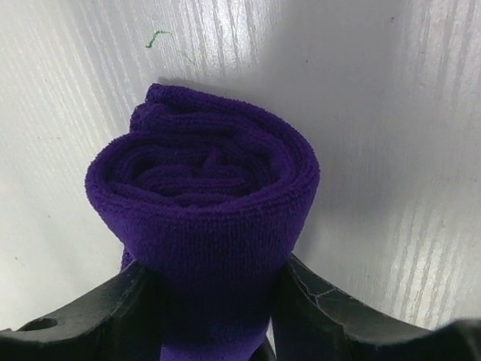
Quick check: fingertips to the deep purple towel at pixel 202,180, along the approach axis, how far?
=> 0.007 m
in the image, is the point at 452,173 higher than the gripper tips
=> yes
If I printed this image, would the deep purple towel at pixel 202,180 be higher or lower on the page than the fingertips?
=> higher
